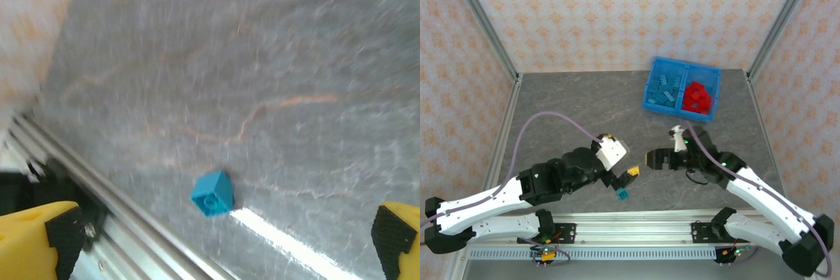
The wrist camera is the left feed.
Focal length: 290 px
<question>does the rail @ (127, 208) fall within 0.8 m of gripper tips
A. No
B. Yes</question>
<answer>B.</answer>
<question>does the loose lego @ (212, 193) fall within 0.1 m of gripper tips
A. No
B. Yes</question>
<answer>A.</answer>
